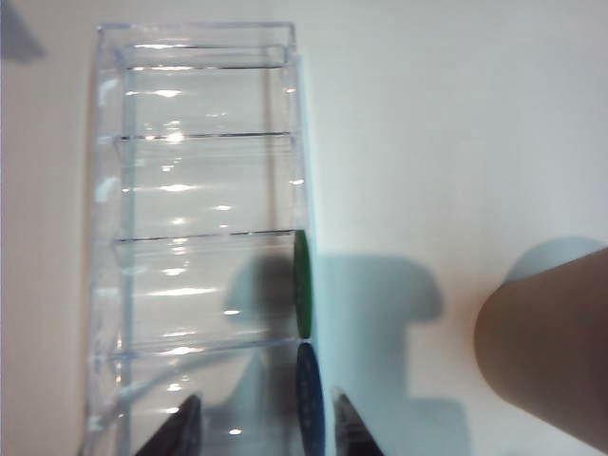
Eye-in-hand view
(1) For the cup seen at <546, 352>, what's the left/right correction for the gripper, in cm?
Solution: Right by 7.5 centimetres
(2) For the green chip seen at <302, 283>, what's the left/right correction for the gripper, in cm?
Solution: Right by 0.6 centimetres
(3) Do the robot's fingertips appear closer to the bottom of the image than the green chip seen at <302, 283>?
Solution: Yes
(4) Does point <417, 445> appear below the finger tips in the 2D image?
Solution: Yes
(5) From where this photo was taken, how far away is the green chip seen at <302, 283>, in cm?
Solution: 14.5 centimetres
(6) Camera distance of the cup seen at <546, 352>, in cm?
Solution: 12.3 centimetres
